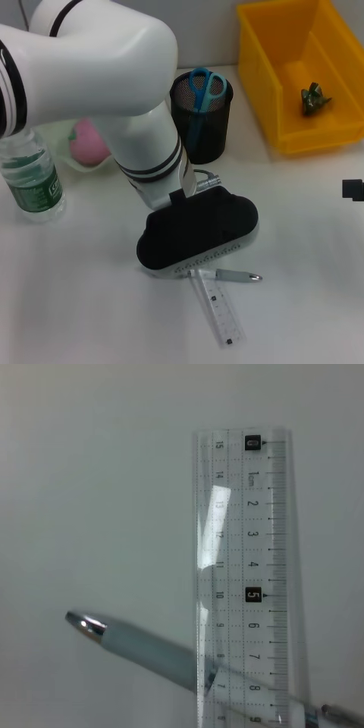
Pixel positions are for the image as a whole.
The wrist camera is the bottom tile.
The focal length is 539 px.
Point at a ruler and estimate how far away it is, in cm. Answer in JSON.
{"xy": [244, 598], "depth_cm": 18.7}
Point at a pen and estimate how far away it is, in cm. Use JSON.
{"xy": [151, 651], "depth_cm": 19.2}
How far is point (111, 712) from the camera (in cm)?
20.4
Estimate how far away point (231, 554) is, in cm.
18.8
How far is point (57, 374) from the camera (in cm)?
20.1
